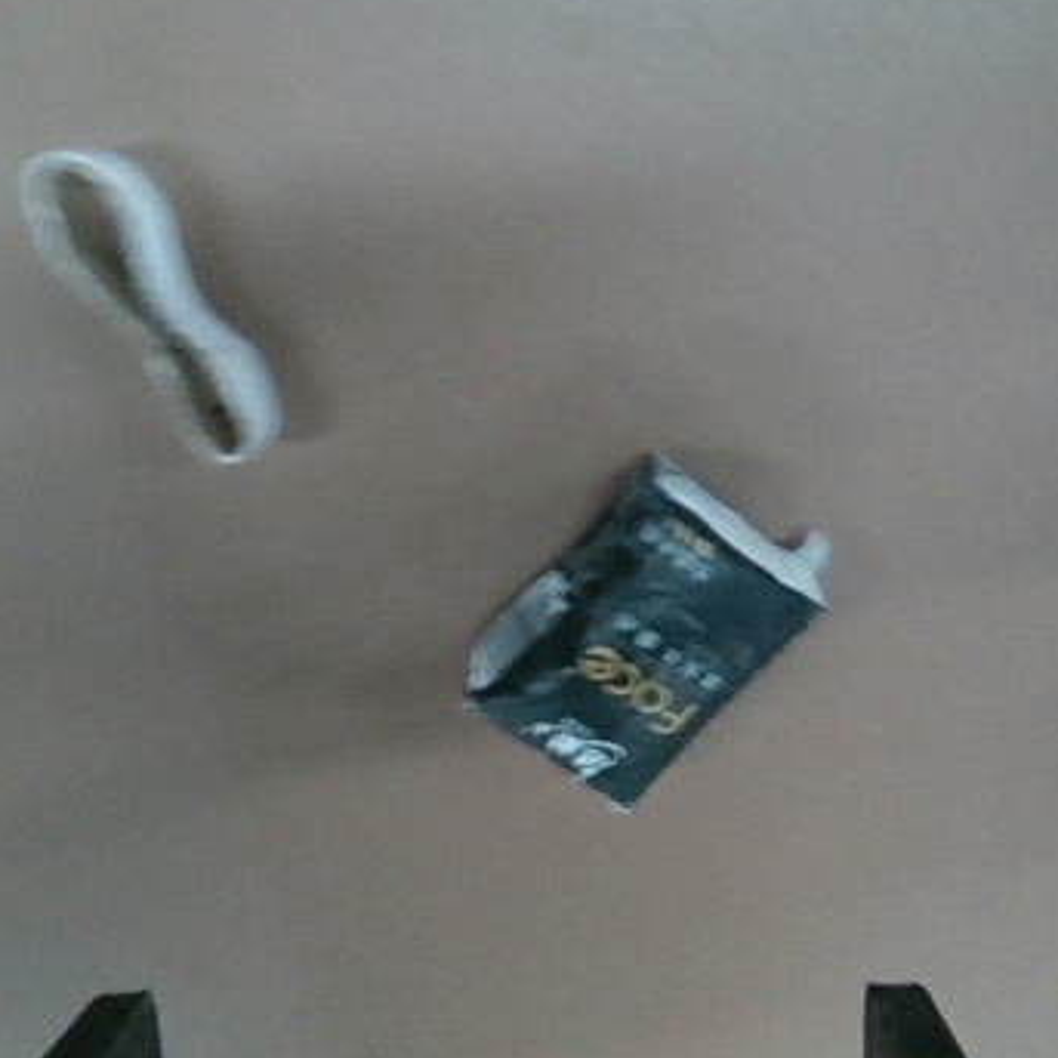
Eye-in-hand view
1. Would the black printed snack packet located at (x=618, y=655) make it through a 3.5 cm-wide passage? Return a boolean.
false
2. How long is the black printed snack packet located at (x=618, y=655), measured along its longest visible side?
7.6 cm
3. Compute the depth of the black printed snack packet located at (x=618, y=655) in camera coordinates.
28.6 cm
